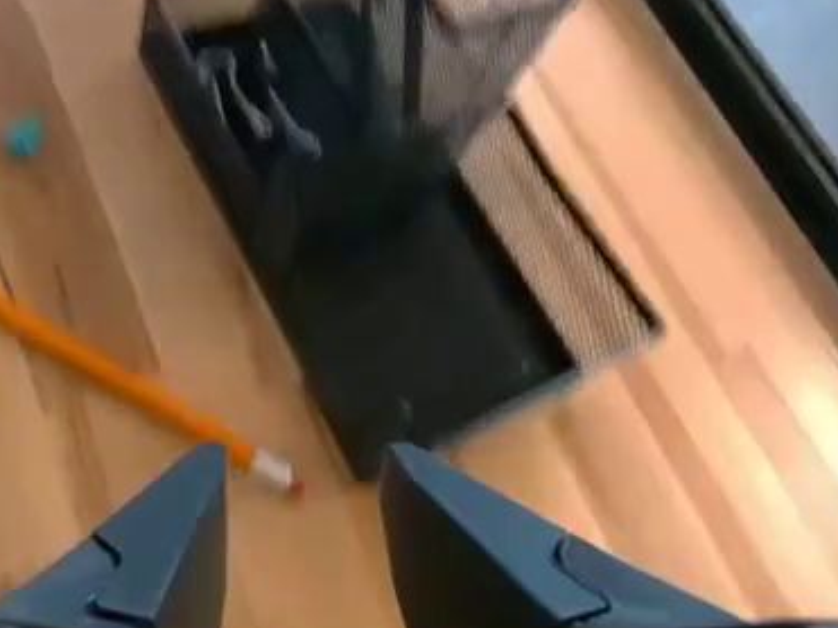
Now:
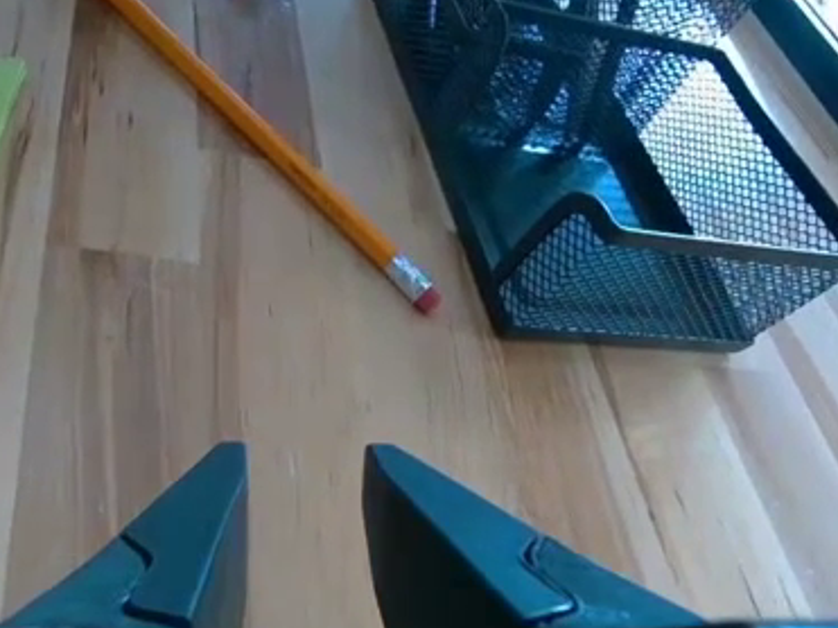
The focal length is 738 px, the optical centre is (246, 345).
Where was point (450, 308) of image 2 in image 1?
[315, 477]
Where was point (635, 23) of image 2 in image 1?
[423, 100]
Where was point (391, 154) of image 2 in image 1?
[224, 312]
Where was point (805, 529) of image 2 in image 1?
[642, 552]
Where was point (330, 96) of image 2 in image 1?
[149, 265]
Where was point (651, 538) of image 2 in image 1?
hidden
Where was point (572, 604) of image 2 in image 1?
on the gripper
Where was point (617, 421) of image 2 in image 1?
hidden
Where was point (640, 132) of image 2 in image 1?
[455, 170]
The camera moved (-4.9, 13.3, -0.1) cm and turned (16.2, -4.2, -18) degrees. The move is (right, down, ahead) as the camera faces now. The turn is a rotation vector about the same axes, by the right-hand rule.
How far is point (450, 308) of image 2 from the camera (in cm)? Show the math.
Same point in image 1: (315, 477)
Lens distortion: small
With the camera's turn undone = (315, 477) rotated by (-16.2, 4.2, 18) degrees = (295, 735)
Disparity in y = 735 - 308 = 427 px
Pixels from centre = 735 - 345 = 390 px
Depth = (focal length * move down - pixels from centre * move ahead) / disparity = (738 * 13.3 - 390 * (-0.1)) / 427 = (9815.4 - (-39)) / 427 = 9854.4 / 427 = 23.1 cm
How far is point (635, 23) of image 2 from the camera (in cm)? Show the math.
Same point in image 1: (423, 100)
Lens distortion: small
With the camera's turn undone = (423, 100) rotated by (-16.2, 4.2, 18) degrees = (507, 384)
Disparity in y = 384 - 23 = 361 px
Pixels from centre = 384 - 345 = 39 px
Depth = (focal length * move down - pixels from centre * move ahead) / disparity = (738 * 13.3 - 39 * (-0.1)) / 361 = (9815.4 - (-3.9)) / 361 = 9819.3 / 361 = 27.2 cm
